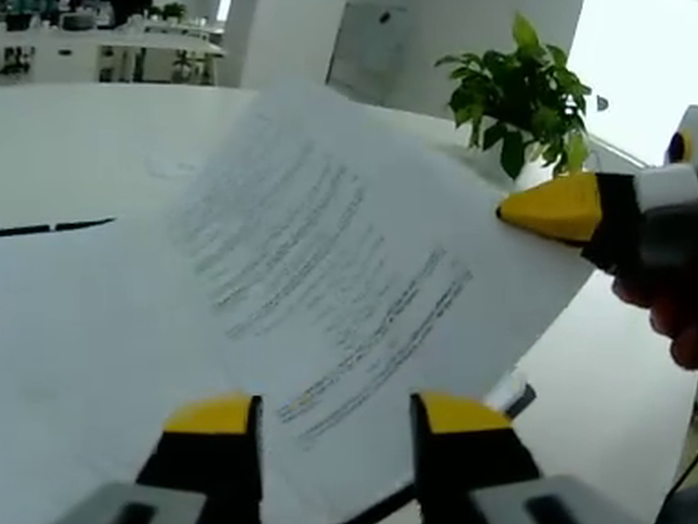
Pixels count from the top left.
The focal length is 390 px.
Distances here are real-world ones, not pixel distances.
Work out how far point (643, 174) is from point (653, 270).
About 4.2 cm, straight-line.
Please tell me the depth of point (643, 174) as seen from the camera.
Approximately 12.9 cm.
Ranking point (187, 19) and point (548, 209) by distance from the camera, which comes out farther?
It's point (187, 19).
